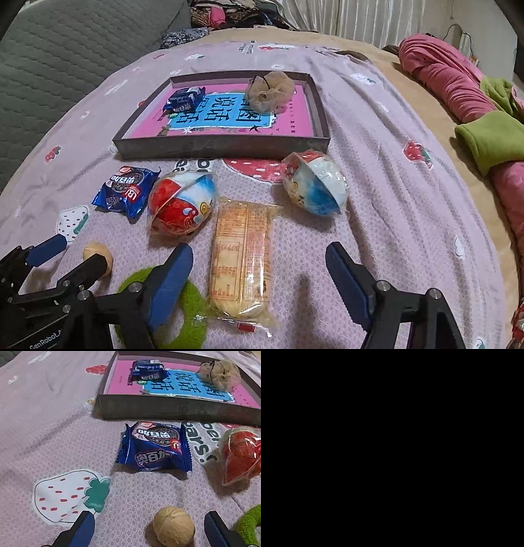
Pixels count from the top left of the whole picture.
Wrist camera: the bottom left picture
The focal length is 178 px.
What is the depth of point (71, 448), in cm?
17.9
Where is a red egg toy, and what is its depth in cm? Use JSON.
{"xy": [244, 456], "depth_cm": 14.4}
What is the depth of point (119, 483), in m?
0.159
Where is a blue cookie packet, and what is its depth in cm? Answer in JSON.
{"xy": [154, 450], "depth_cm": 16.4}
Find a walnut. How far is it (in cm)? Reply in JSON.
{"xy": [174, 530], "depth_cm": 11.6}
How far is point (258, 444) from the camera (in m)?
0.143
